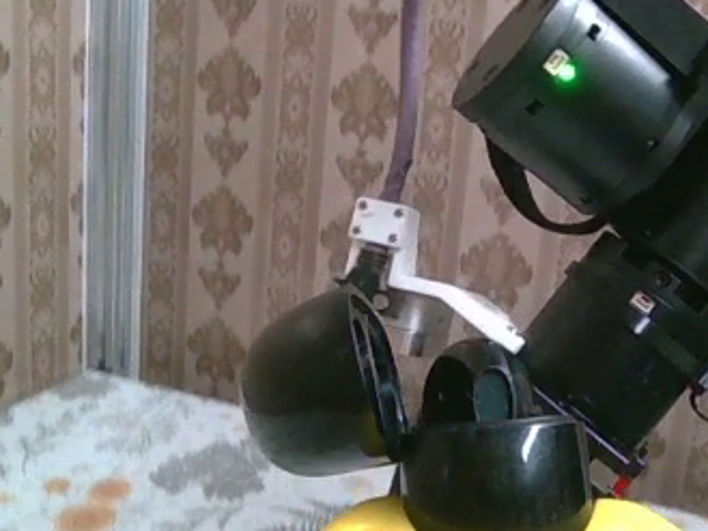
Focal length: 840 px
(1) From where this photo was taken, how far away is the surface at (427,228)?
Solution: 77.2 centimetres
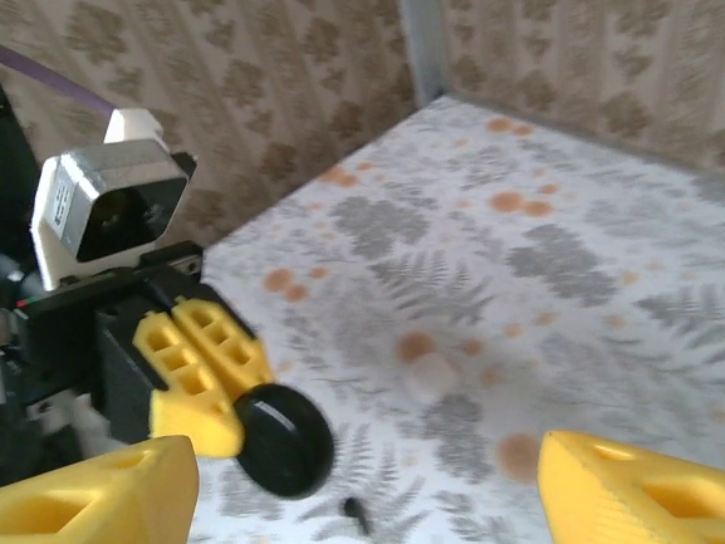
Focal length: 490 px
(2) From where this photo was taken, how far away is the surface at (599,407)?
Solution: 41.3 centimetres
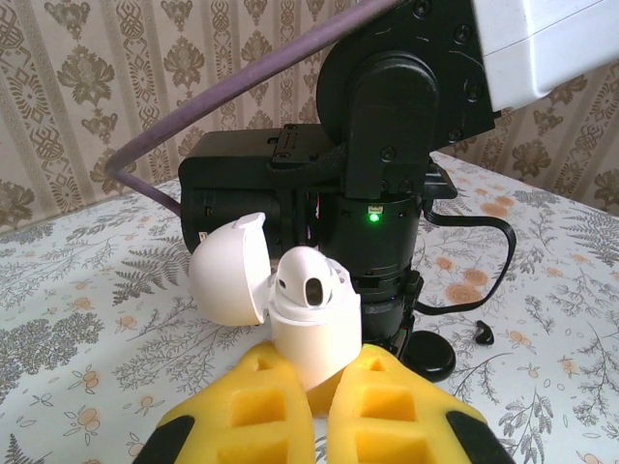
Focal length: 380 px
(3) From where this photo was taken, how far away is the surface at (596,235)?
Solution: 53.2 centimetres
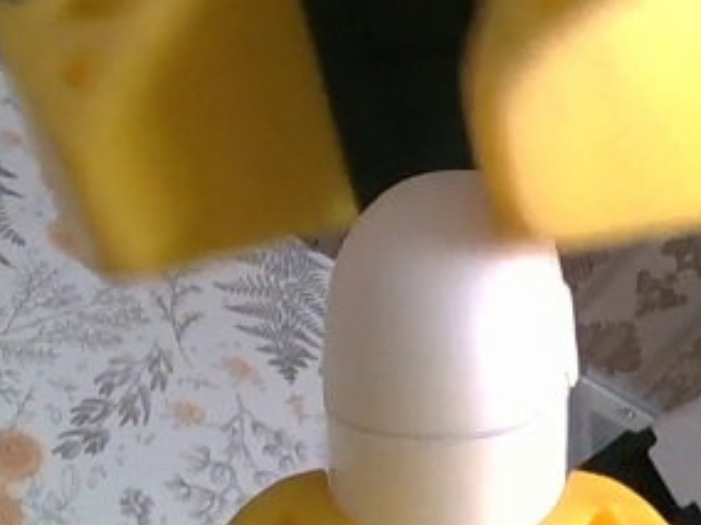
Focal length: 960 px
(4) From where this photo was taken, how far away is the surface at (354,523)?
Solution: 8.2 centimetres
